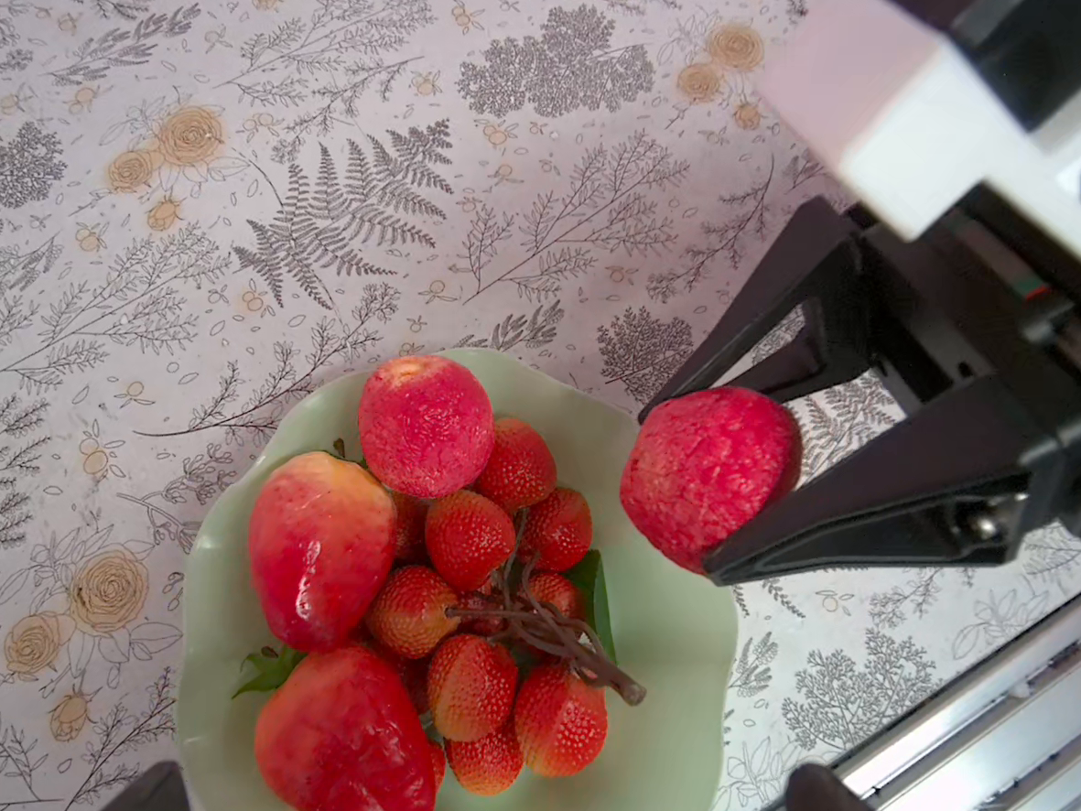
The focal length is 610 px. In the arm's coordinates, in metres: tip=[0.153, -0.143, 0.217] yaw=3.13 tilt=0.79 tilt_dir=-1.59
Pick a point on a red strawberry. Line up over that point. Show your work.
Red strawberry: at (470, 687)
Where the gripper would land: (488, 713)
Gap right in the image ≈ -0.007 m
Gap up in the image ≈ 0.009 m
Image right, in the arm's axes = (cos(yaw), sin(yaw)) = (cos(3.13), sin(3.13)) = (-1.000, 0.012)
Image up, in the arm's axes = (-sin(yaw), cos(yaw)) = (-0.012, -1.000)
Move = gap right × image right + gap up × image up = -0.007 × (-1.000, 0.012) + 0.009 × (-0.012, -1.000) = (0.007, -0.009) m
New position = tip + move = (0.153, -0.143) + (0.007, -0.009) = (0.160, -0.152) m
Length of the move = √(0.007² + (-0.009)²) = 0.011 m
Lined up already (within 0.02 m)? 0.011 < 0.02, so yes
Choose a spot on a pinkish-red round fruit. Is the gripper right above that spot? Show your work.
Pinkish-red round fruit: at (421, 405)
Where the gripper would land: (488, 713)
Gap right in the image ≈ -0.025 m
Gap up in the image ≈ 0.103 m
Image right, in the arm's axes = (cos(yaw), sin(yaw)) = (cos(3.13), sin(3.13)) = (-1.000, 0.012)
Image up, in the arm's axes = (-sin(yaw), cos(yaw)) = (-0.012, -1.000)
Move = gap right × image right + gap up × image up = -0.025 × (-1.000, 0.012) + 0.103 × (-0.012, -1.000) = (0.024, -0.103) m
New position = tip + move = (0.153, -0.143) + (0.024, -0.103) = (0.177, -0.246) m
Length of the move = √(0.024² + (-0.103)²) = 0.106 m
Lined up (within 0.02 m)? 0.106 ≥ 0.02, so no
